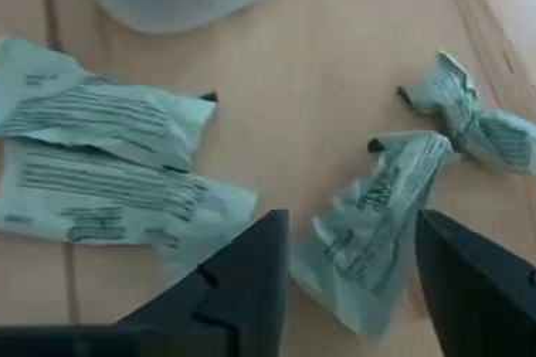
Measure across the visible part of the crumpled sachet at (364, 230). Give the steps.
Physical span ≈ 4.8 cm
Edge pixels: (330, 309), (408, 131)
Apparent span = √((408 - 330)² + (309 - 131)²) = 194 px
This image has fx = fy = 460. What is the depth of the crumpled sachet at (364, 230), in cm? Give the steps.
Depth = focal length · physical span / apparent span = 460 · 4.8 / 194 = 11.4 cm
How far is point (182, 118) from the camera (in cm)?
11.2
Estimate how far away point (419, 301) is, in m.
0.115
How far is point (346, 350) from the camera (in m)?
0.109
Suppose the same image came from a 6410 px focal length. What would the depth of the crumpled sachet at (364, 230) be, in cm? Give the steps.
Depth = focal length · physical span / apparent span = 6410 · 4.8 / 194 = 158.6 cm
